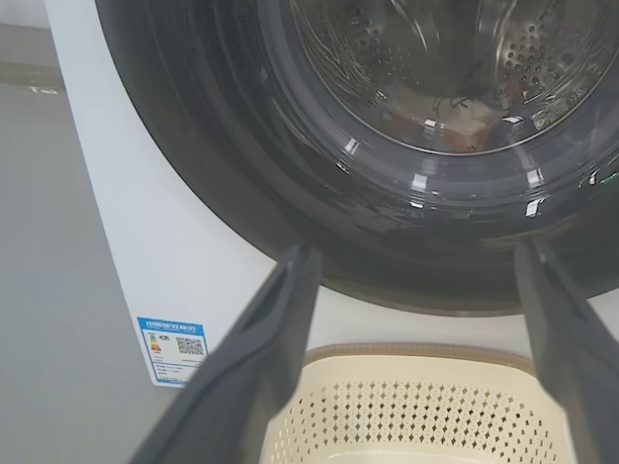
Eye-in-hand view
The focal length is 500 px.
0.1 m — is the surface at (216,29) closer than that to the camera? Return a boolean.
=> False
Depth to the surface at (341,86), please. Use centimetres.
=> ~36.4 cm
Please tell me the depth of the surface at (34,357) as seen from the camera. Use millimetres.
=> ~661 mm
